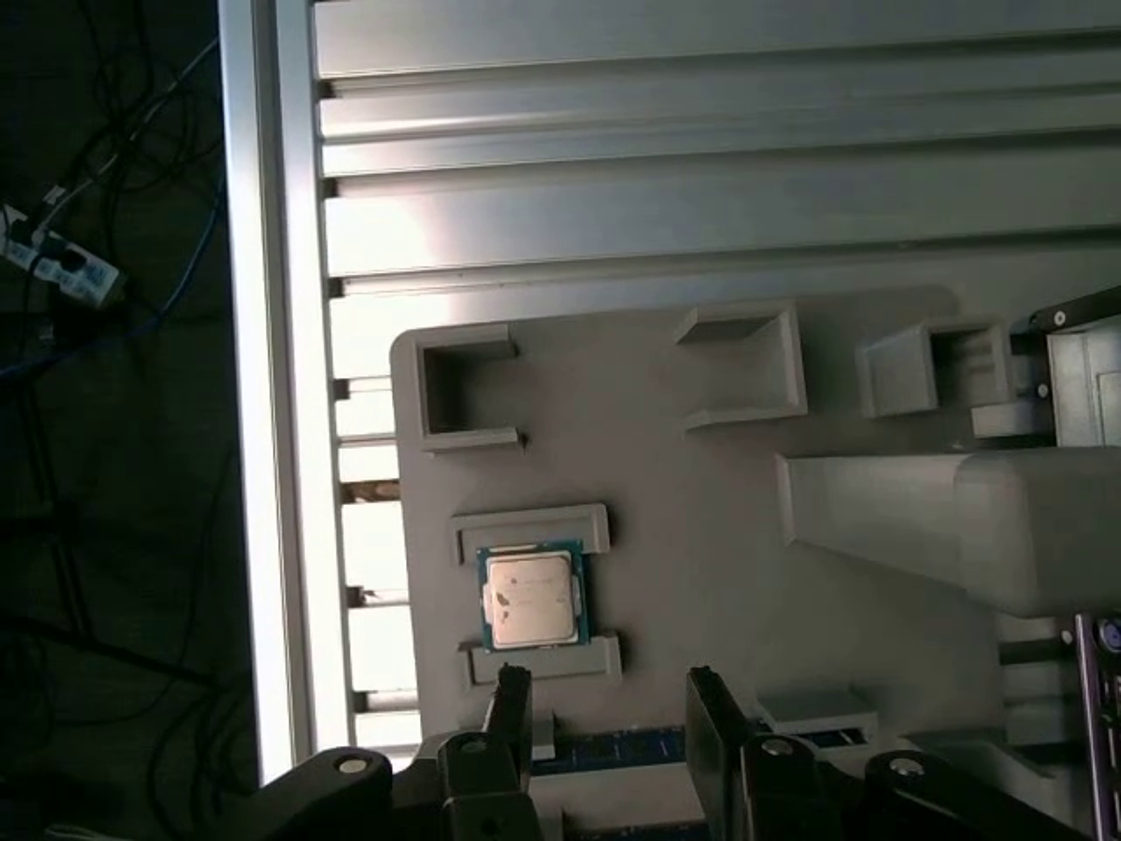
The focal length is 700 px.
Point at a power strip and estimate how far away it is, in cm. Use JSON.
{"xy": [95, 281], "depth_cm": 109.9}
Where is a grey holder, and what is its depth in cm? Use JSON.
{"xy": [764, 328], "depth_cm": 24.2}
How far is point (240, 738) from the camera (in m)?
1.100
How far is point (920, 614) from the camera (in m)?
0.259
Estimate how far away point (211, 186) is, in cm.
113.1
